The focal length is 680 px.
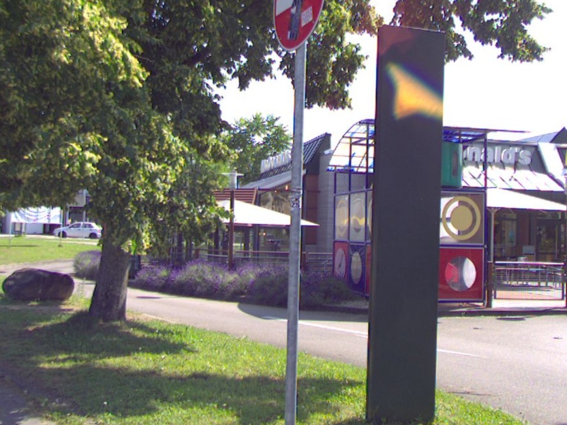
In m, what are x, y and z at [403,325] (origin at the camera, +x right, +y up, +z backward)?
(2.17, -1.99, -12.48)

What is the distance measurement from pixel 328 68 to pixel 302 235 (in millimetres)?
5505

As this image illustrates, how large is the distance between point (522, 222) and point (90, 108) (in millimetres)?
25345

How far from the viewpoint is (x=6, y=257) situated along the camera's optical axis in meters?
29.7

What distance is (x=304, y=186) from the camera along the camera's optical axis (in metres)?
3.73

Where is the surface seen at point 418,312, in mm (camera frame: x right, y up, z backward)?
(2816, -2007, -14274)

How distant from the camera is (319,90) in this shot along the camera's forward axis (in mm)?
9082

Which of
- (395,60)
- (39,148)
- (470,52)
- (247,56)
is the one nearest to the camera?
(39,148)

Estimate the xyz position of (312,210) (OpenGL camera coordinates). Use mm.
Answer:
(152, 12, -3637)

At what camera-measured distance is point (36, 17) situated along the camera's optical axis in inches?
160

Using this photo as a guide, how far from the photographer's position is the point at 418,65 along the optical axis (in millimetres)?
4923

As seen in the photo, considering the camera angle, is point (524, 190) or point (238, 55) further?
point (524, 190)

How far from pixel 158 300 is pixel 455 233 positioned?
686cm

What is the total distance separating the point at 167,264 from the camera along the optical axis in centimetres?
1957

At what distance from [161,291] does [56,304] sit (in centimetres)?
735

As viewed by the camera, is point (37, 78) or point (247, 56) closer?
point (37, 78)

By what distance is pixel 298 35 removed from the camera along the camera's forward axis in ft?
12.3

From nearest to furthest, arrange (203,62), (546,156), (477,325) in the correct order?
(203,62)
(477,325)
(546,156)

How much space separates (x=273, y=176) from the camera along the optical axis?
30394mm

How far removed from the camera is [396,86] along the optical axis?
4855 mm

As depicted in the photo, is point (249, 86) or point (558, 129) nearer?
point (249, 86)

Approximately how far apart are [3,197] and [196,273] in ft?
43.3

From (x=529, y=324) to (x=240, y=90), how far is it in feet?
24.0
